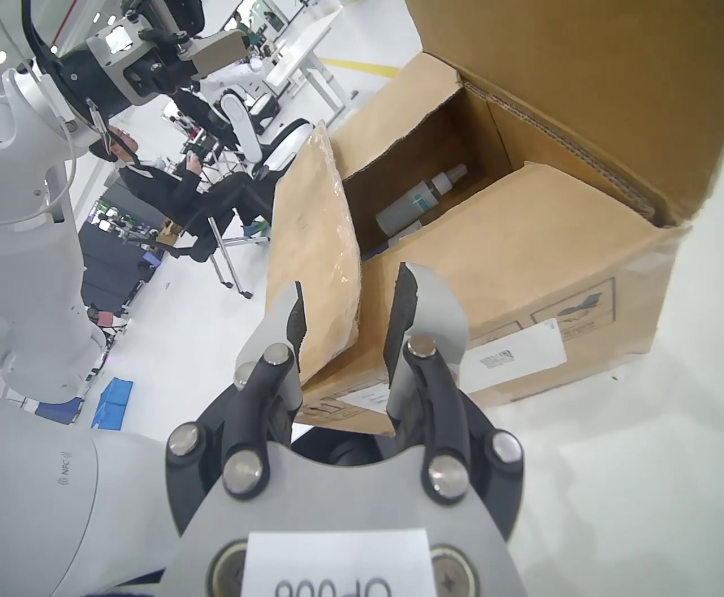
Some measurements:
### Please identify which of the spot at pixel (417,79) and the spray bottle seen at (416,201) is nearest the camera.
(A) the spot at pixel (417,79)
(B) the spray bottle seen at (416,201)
(A) the spot at pixel (417,79)

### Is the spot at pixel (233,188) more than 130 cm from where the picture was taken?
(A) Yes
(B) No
(A) Yes

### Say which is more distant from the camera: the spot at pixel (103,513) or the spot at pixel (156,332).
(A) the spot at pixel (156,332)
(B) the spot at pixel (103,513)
(A) the spot at pixel (156,332)

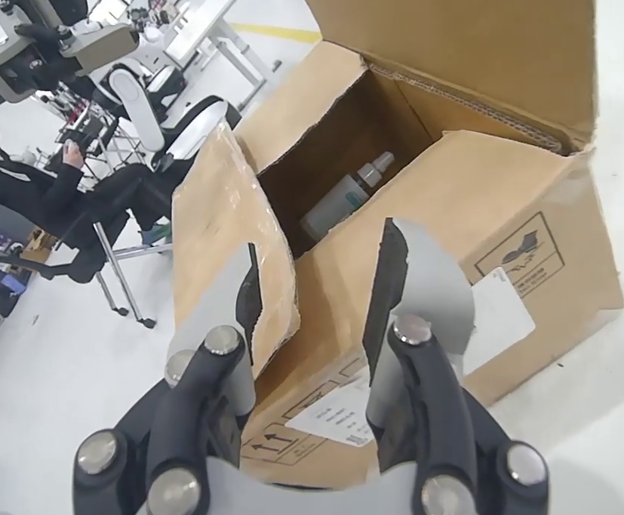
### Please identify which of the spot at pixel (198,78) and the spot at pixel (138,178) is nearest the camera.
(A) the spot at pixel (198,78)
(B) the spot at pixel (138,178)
(B) the spot at pixel (138,178)

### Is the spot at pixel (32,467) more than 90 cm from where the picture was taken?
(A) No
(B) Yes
(B) Yes

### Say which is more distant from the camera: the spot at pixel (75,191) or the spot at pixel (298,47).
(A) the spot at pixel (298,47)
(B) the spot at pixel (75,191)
(A) the spot at pixel (298,47)

